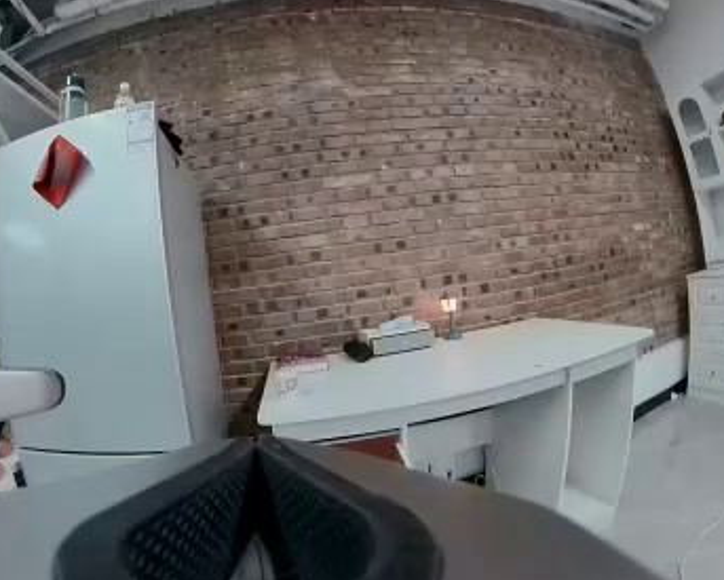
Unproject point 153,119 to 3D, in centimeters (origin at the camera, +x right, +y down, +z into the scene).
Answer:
(-45.6, -40.8, 57.2)

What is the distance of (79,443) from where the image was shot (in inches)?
20.26

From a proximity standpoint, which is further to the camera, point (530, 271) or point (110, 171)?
point (530, 271)

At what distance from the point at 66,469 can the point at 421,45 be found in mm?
2198

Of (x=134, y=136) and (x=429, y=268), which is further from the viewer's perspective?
(x=429, y=268)

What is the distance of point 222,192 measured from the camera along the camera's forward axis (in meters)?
1.181

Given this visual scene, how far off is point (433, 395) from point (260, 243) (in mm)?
851

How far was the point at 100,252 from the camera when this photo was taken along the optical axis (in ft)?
1.759

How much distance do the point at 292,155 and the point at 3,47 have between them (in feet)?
5.808

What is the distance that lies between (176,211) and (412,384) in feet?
2.516

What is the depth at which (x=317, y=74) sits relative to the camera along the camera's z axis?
4.261 ft

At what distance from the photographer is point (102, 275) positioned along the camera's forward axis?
53.8 cm

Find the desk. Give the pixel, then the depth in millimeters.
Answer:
(478,365), 932 millimeters

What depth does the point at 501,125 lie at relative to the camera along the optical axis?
152.7cm

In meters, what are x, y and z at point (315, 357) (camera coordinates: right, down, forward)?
(-0.157, 0.240, 1.121)

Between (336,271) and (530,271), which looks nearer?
(336,271)

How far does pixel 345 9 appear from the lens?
1352 mm

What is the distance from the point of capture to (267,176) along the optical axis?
1.231 m
